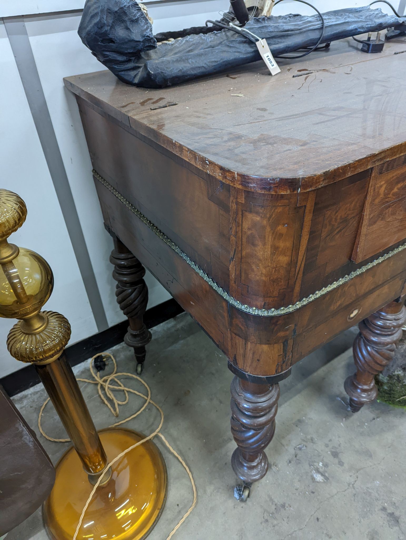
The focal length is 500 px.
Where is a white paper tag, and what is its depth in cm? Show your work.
Location: (267, 57)
Edges: (259, 40), (276, 73)
Span in pixels = sqrt((276 - 259)**2 + (73 - 40)**2) = 37 px
True span ~ 8.1 cm
Distance = focal length * true span / span in pixels = 500 * 8.1 / 37 = 109.5 cm
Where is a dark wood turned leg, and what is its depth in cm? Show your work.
Location: (131, 298)
Edges: (116, 238), (141, 372)
Span in pixels = sqrt((141 - 116)**2 + (372 - 238)**2) = 136 px
True span ~ 37.5 cm
Distance = focal length * true span / span in pixels = 500 * 37.5 / 136 = 137.9 cm
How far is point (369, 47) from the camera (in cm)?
120.5
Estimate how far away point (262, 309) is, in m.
0.82
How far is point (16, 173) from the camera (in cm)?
120.5
